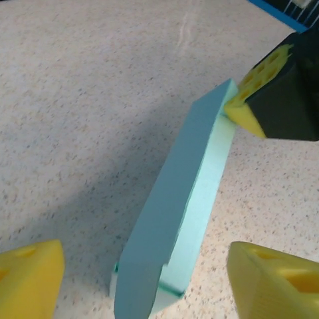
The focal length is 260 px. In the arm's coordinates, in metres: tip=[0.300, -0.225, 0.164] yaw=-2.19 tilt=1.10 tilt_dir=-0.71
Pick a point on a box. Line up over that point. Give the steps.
Box: at (175, 220)
Going straight down, the gripper lands at: (125, 284)
Gap right in the image ≈ 0.025 m
Gap up in the image ≈ 0.032 m
Image right, in the arm's axes = (cos(yaw), sin(yaw)) = (cos(-2.19), sin(-2.19)) = (-0.580, -0.814)
Image up, in the arm's axes = (-sin(yaw), cos(yaw)) = (0.814, -0.580)
Move = gap right * image right + gap up * image up = 0.025 * (-0.580, -0.814) + 0.032 * (0.814, -0.580) = (0.012, -0.039) m
New position = tip + move = (0.300, -0.225) + (0.012, -0.039) = (0.312, -0.264) m
Length of the move = sqrt(0.012^2 + (-0.039)^2) = 0.041 m
Lined up before the move (within 0.02 m)? 0.041 >= 0.02, so no
